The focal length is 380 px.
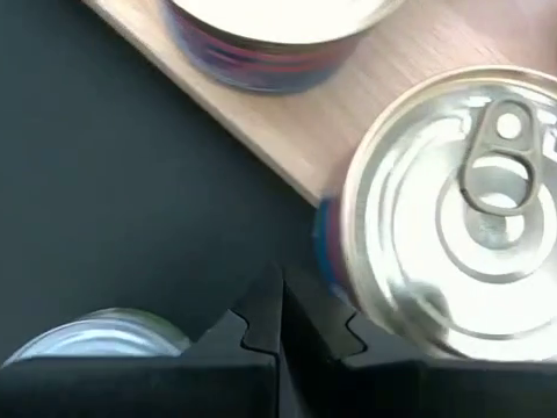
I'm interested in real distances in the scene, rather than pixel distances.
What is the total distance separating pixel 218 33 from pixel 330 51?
0.107ft

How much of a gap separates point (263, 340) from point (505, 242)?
0.075m

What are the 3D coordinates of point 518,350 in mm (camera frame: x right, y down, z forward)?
(61, 36, 100)

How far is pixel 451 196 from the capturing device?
10.3cm

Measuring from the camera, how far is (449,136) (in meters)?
0.103

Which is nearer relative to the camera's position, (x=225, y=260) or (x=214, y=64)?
(x=214, y=64)

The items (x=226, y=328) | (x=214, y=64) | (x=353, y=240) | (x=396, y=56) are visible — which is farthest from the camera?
(x=396, y=56)

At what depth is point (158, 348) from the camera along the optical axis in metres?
0.135

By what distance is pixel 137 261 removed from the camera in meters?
0.169

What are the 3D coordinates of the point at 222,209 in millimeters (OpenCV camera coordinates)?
(-27, 0, 177)

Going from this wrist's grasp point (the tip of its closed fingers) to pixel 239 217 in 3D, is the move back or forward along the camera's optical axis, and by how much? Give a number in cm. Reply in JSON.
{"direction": "forward", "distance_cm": 6.9}

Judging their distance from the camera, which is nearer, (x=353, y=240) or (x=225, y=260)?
(x=353, y=240)

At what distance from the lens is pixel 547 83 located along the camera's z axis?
0.104 meters

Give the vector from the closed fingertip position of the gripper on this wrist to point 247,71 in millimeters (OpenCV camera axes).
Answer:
(-11, -62, 7)

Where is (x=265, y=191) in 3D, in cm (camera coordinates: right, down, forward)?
(-0.7, -0.9, 18.1)

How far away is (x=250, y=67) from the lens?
115mm

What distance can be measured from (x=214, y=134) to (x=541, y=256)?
0.444ft

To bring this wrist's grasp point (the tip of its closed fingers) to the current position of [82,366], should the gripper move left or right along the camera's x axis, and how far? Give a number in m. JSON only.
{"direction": "left", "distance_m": 0.020}

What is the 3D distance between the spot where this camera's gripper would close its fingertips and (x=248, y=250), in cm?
6.9

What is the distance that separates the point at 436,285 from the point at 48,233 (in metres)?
0.161

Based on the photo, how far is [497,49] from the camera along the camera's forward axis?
155 millimetres

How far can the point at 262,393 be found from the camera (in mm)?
35

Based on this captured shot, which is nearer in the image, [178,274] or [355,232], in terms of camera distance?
[355,232]

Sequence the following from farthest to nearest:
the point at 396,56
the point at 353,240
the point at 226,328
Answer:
the point at 396,56, the point at 353,240, the point at 226,328

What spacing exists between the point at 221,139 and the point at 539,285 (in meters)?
0.134

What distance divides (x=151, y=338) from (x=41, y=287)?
6.6cm

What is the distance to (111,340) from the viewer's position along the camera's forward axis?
0.442 feet
